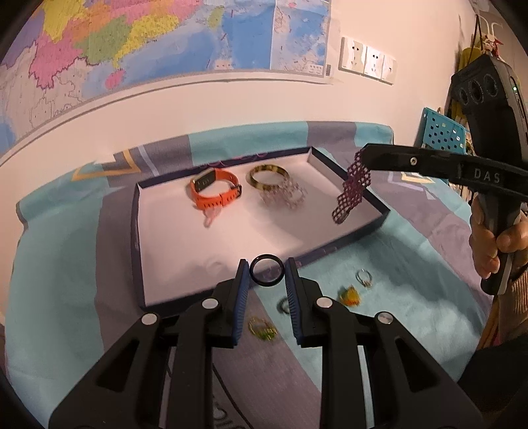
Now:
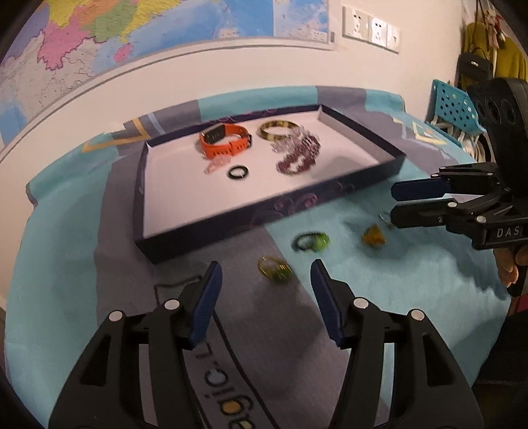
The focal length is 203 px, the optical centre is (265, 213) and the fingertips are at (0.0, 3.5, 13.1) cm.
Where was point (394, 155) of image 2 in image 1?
[379, 210]
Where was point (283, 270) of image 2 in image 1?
[270, 333]
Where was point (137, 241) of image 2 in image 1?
[140, 306]
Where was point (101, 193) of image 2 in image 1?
[95, 229]
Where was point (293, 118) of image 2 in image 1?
[282, 162]
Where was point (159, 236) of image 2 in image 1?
[160, 304]
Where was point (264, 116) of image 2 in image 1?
[254, 160]
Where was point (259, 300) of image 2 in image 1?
[250, 355]
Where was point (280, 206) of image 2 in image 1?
[267, 274]
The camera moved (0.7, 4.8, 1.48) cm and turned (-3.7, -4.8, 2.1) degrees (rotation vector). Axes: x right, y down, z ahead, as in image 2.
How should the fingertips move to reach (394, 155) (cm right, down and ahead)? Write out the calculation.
Same point in image 1: (379, 210)
Lens distortion: too large to triangulate
Estimated depth ≈ 21.7 cm
Right of the camera ≈ 16.7 cm
Down from the camera ≈ -7.5 cm
Offset = (right, down, depth) − fingertips = (16.7, -7.5, 21.7) − (0.0, 3.5, 13.1) = (16.7, -11.0, 8.6) cm
If I closed now, would that point be between the fingertips? no
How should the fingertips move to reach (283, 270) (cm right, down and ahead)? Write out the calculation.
Same point in image 1: (270, 333)
Lens distortion: too large to triangulate
Estimated depth ≈ 13.4 cm
Right of the camera = (x − centre x) × depth / focal length = (283 − 265) × 13.4 / 203 = 1.2 cm
Down from the camera = (y − centre y) × depth / focal length = (270 − 213) × 13.4 / 203 = 3.8 cm
Offset = (right, down, depth) − fingertips = (1.2, 3.8, 13.4) − (0.0, 3.5, 13.1) = (1.2, 0.3, 0.3) cm
If I closed now, would that point be between the fingertips? yes
